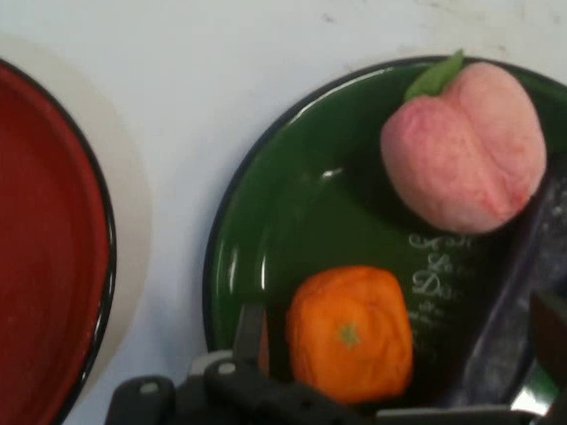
Input: What depth would a depth sensor at the camera report for the point at <35, 356> (centimeters)?
Output: about 28.3 cm
Input: Depth to the point at <345, 127>, please. Answer in centimeters.
Output: about 30.2 cm
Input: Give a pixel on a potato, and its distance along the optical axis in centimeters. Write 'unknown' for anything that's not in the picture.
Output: unknown
Input: the point at <320, 219> vs the orange toy tangerine, which is further away
Write 'unknown' for anything that's not in the picture.
Output: the point at <320, 219>
